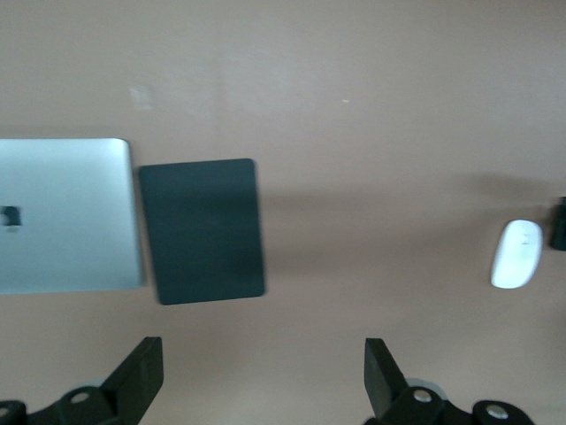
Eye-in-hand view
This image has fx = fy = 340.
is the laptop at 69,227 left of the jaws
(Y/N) Y
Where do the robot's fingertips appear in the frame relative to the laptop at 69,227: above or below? below
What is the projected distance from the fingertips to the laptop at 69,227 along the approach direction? 11.7 inches
